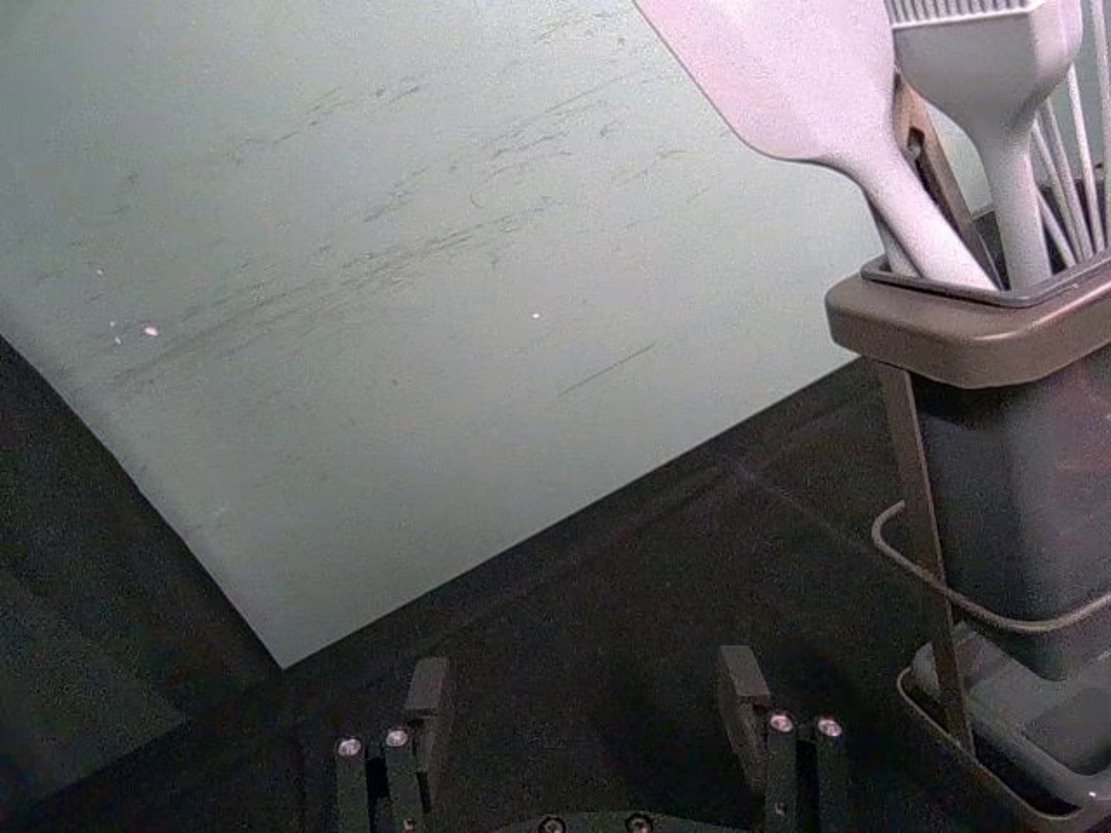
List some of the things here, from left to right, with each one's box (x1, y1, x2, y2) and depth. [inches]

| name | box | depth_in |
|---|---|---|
| dark utensil holder | [826, 259, 1111, 679] | 5.6 |
| brown tongs | [885, 76, 1000, 285] | 5.9 |

